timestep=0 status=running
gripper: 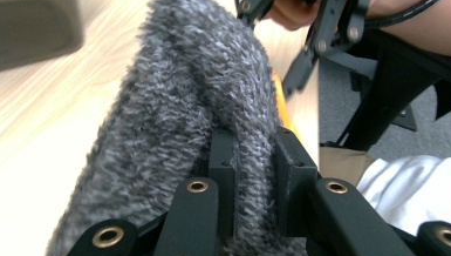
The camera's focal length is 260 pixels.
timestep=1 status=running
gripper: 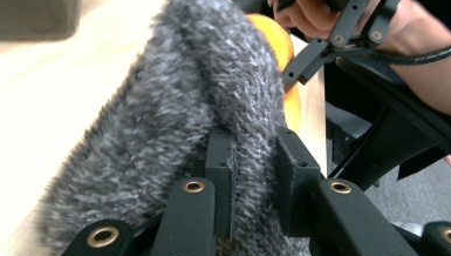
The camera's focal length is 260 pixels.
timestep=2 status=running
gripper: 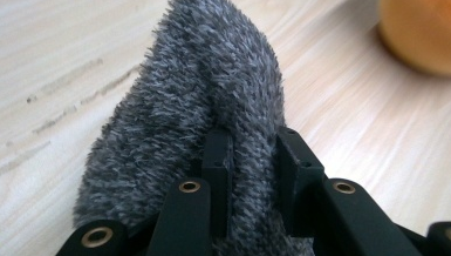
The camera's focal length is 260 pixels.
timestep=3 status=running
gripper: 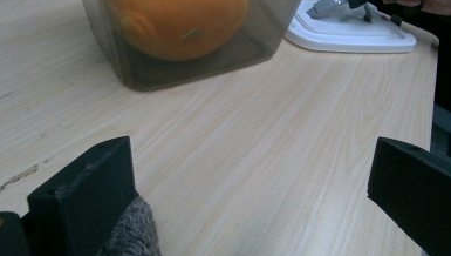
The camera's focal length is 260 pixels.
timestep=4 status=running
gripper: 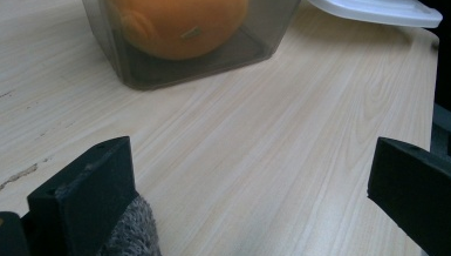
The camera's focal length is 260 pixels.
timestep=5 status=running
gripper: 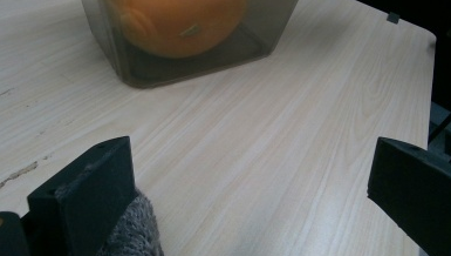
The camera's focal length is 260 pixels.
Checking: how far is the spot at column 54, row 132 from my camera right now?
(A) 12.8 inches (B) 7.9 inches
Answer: B
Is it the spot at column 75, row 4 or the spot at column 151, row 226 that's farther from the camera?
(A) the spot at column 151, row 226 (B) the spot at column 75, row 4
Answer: B
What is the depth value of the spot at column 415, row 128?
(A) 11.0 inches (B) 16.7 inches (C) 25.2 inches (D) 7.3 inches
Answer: A
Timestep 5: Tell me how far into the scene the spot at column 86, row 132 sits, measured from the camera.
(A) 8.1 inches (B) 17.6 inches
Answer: A
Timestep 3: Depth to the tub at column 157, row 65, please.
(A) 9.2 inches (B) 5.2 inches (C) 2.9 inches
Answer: A
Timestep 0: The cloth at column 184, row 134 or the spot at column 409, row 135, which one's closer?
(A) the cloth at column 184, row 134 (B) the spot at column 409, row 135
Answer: A
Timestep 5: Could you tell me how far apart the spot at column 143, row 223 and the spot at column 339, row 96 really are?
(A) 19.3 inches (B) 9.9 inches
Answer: B
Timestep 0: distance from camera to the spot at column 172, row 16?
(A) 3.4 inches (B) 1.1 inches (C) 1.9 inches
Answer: A
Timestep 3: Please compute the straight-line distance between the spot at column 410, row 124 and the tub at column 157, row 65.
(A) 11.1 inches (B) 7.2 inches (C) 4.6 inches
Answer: A
